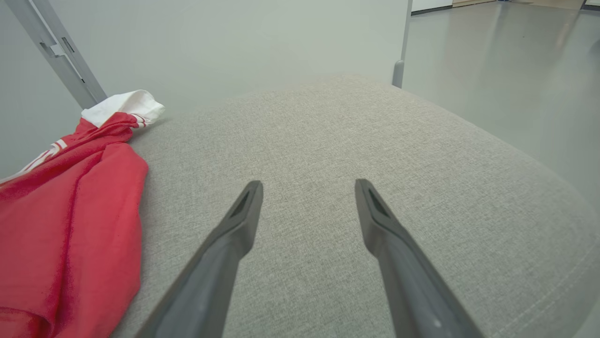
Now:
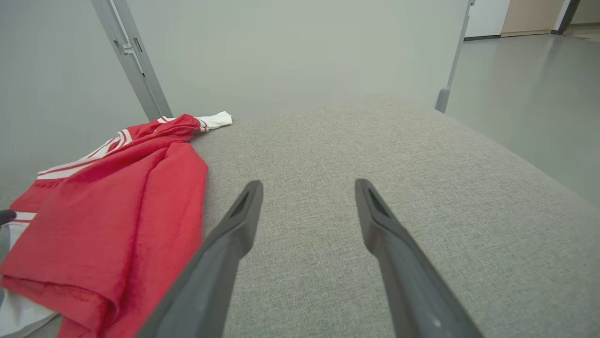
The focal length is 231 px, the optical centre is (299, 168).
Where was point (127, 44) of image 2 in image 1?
[56, 45]
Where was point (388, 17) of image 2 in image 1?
out of view
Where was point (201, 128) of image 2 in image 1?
[139, 124]
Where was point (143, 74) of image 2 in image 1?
[82, 80]
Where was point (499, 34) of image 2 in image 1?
[451, 4]
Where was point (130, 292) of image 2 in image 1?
[63, 305]
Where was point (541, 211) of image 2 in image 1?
[476, 166]
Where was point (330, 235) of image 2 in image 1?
[275, 217]
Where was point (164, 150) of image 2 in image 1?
[98, 154]
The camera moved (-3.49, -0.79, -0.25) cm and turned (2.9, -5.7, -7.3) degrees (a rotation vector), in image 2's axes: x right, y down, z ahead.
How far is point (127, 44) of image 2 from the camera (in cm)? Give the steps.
Match in image 1: (56, 45)
Lens distortion: too large to triangulate
Estimated depth: about 59.1 cm
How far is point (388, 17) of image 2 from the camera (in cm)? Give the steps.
Match in image 1: out of view, so can't triangulate
Estimated depth: about 68.3 cm
